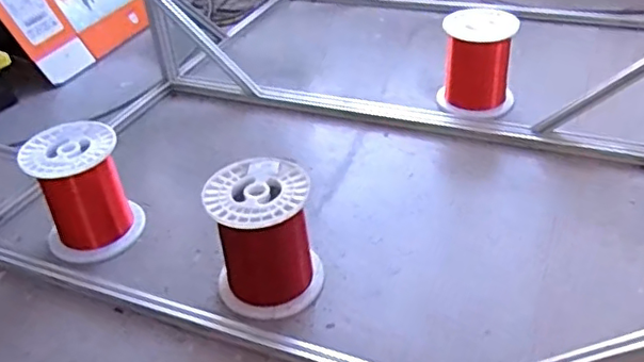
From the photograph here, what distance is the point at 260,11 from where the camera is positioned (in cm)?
241.0

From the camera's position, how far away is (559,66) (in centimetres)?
184.9

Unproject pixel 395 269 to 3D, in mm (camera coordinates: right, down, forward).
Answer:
(147, 179, 1265)

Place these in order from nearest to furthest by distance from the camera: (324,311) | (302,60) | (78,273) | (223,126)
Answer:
1. (324,311)
2. (78,273)
3. (223,126)
4. (302,60)

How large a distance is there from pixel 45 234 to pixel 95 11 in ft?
3.530

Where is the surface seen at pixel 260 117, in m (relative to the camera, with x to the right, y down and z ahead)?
(-0.174, -0.180, 1.778)

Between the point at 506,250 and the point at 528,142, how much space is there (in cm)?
38.4

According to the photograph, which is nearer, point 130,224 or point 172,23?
point 130,224

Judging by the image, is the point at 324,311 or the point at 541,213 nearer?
the point at 324,311

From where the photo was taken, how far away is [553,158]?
151.5 cm

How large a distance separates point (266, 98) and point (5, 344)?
94.3 centimetres

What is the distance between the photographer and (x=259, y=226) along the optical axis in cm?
107.3

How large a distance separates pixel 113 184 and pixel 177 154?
41.1 centimetres

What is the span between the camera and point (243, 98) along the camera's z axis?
71.80 inches

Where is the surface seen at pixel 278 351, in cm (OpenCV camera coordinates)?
(-7.9, 31.2, 114.6)

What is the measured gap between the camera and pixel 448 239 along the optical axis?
4.373 ft

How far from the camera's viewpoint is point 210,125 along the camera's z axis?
70.02 inches

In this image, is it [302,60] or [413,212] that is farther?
[302,60]

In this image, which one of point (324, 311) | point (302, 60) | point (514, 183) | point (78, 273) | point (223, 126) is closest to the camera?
point (324, 311)

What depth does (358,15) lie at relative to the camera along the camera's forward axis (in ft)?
7.585

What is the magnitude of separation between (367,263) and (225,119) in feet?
2.355

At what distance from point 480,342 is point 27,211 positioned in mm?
1060

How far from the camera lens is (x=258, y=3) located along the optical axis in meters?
2.450
